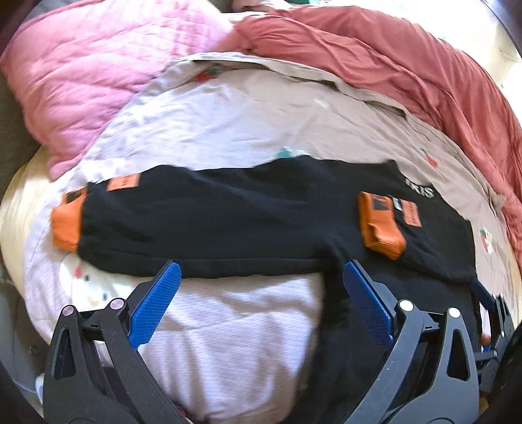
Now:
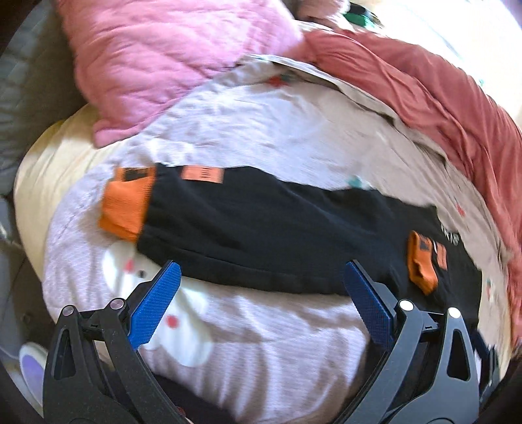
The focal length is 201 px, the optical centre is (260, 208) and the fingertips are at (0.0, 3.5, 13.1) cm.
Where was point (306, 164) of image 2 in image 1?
[227, 148]
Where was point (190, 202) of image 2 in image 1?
[109, 209]
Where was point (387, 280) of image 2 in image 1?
[325, 251]
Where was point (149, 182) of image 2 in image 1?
[82, 200]
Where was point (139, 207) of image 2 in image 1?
[76, 222]
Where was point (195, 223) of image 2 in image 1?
[114, 225]
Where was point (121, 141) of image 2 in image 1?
[69, 171]
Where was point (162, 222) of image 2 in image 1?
[92, 231]
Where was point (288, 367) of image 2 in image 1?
[218, 356]
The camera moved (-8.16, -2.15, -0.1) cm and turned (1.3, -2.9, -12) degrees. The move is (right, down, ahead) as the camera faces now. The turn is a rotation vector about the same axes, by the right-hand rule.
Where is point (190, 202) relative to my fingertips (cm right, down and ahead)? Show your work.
Same point in image 1: (109, 209)
Lens distortion: too large to triangulate
Depth ≈ 17.5 cm
Right of the camera ≈ -6.4 cm
Down from the camera ≈ -0.5 cm
Offset = (right, down, depth) - fingertips = (-6.4, -0.5, 17.5) - (0.0, 3.5, 13.1) = (-6.4, -4.0, 4.4) cm
Between the fingers? no
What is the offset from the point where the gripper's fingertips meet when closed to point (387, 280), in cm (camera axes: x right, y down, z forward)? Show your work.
Same point in image 1: (325, 251)
Lens distortion: too large to triangulate
Depth ≈ 18.6 cm
Right of the camera ≈ 14.5 cm
Down from the camera ≈ 8.2 cm
Offset = (right, down, depth) - fingertips = (14.5, 8.2, 18.6) - (0.0, 3.5, 13.1) = (14.5, 4.7, 5.5) cm
Between the fingers? no
